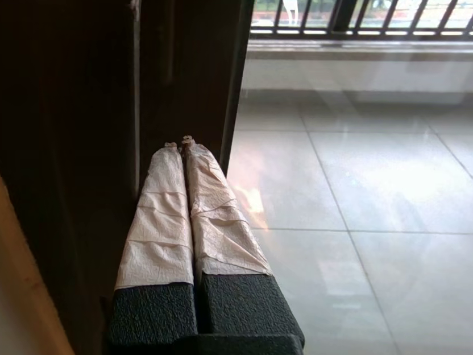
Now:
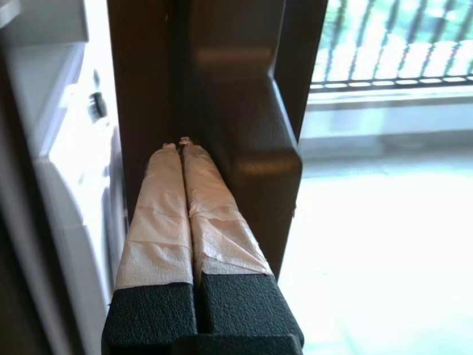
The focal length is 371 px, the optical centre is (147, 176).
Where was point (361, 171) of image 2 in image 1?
[462, 146]
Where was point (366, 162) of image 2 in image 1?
[470, 137]
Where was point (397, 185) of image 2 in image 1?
out of view
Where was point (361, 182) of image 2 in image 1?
[459, 158]
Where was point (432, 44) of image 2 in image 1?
out of view
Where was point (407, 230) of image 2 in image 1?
out of view
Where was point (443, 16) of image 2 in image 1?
out of view
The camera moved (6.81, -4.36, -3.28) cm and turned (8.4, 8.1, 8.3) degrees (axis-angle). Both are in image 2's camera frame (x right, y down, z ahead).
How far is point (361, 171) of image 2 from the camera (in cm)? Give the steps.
In image 1: (462, 146)
Lens distortion: too large to triangulate
Estimated depth ≈ 195.2 cm
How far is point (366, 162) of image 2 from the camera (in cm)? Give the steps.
In image 1: (470, 137)
Lens distortion: too large to triangulate
Estimated depth ≈ 201.9 cm
